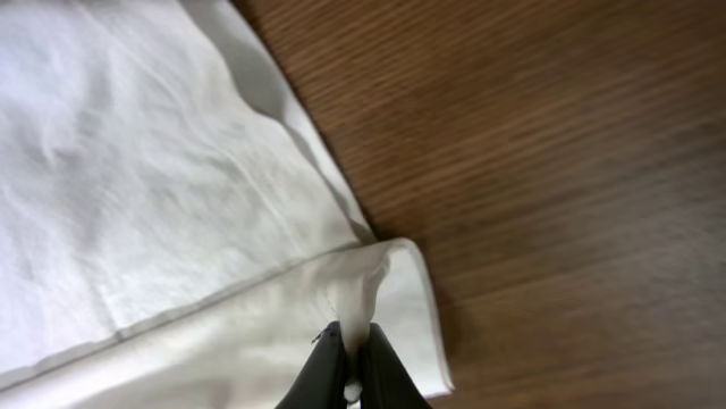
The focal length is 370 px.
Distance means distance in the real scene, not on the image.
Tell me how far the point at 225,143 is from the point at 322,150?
36 millimetres

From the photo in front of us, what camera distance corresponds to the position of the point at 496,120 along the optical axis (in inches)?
4.86

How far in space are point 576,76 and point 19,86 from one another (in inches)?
7.84

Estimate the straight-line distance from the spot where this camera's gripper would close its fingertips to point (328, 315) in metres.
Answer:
0.06

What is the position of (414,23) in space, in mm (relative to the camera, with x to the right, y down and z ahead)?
(18, -58, 117)

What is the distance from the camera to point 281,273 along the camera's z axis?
0.15 m

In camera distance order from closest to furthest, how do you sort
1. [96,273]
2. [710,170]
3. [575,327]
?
1. [710,170]
2. [575,327]
3. [96,273]

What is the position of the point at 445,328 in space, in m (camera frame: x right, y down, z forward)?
(0.035, 0.052, 0.151)

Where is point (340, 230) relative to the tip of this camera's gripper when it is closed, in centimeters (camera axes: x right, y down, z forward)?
(-0.7, -2.5, 4.7)

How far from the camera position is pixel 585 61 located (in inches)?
4.49

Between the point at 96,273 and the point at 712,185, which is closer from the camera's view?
the point at 712,185

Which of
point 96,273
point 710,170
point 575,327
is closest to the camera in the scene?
point 710,170

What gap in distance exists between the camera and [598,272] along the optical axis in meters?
0.14

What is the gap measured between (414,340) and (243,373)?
83mm

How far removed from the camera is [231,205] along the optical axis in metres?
0.14

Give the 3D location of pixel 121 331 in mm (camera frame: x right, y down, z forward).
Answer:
(-113, 61, 173)

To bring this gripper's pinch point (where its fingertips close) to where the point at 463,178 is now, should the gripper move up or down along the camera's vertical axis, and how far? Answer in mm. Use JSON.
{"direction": "up", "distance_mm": 43}

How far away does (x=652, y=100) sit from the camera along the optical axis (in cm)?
11.5

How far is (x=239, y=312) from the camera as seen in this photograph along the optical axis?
16.0 centimetres

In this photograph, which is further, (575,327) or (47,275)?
(47,275)

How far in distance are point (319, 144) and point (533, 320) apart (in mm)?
108

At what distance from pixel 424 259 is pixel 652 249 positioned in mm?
80

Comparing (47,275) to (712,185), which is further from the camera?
(47,275)

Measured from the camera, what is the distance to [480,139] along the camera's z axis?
12.6 cm

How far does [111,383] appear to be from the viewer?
7.27 inches

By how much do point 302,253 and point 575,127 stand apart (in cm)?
10.8

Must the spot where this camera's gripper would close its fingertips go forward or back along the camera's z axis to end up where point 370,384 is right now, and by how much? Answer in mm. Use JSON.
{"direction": "back", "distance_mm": 32}
